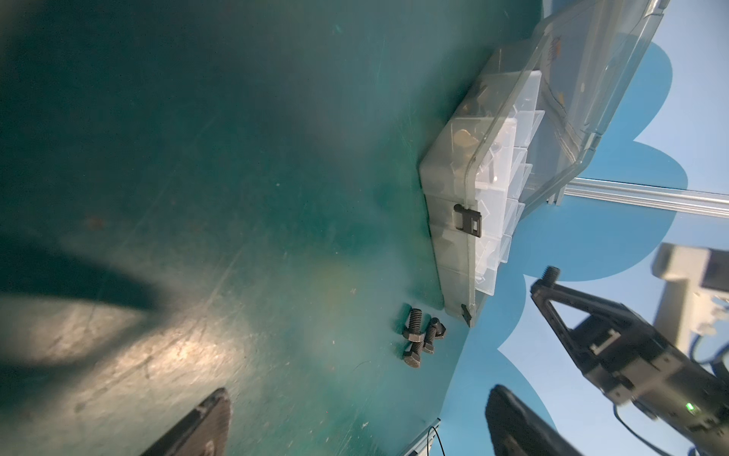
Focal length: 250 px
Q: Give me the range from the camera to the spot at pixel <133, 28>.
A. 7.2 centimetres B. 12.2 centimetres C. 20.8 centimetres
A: A. 7.2 centimetres
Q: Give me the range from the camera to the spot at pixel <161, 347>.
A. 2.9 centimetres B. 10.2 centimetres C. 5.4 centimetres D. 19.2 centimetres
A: B. 10.2 centimetres
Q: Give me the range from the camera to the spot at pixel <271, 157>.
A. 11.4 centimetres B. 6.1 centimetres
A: A. 11.4 centimetres
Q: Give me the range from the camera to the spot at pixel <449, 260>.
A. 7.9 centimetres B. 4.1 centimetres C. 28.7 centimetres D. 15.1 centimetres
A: C. 28.7 centimetres
